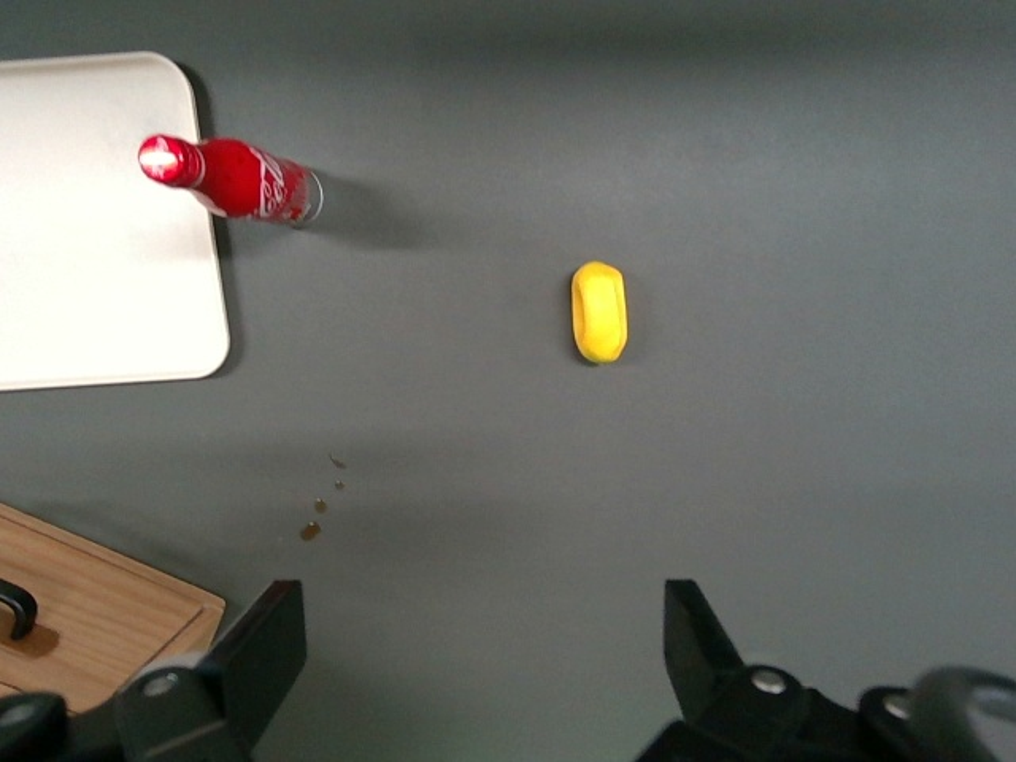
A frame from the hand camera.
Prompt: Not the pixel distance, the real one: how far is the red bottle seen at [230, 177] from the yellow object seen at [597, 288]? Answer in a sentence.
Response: The straight-line distance between the red bottle seen at [230, 177] and the yellow object seen at [597, 288] is 26.7cm.

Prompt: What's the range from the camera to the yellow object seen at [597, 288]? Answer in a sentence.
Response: Measured from the camera, the yellow object seen at [597, 288] is 47.8cm away.

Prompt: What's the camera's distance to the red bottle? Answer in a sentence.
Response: The distance from the camera to the red bottle is 38.0cm.

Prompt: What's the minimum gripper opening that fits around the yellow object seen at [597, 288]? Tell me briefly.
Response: For the yellow object seen at [597, 288], the width is 4.0cm.

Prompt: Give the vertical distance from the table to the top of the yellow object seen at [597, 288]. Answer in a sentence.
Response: The top of the yellow object seen at [597, 288] is 4.9cm above the table.

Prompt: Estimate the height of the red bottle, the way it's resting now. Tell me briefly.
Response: The red bottle stands 18.5cm high.

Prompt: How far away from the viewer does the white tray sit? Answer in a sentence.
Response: In camera coordinates, the white tray has a depth of 52.7cm.

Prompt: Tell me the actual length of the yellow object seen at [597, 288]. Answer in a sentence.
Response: Along its longest axis, the yellow object seen at [597, 288] measures 8.2cm.

